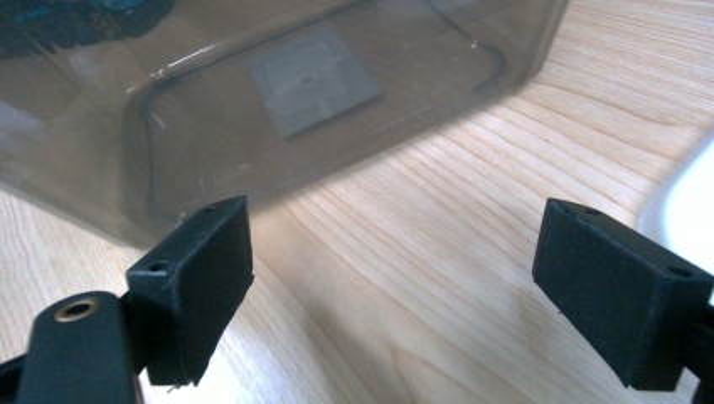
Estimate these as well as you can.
What's the distance to pixel 307,382 from the camera position in m? Answer: 0.11
Depth estimate for pixel 367,180, please. (in m) Answer: 0.14
Give me the range from the camera to pixel 426,221. (in m) Answer: 0.13
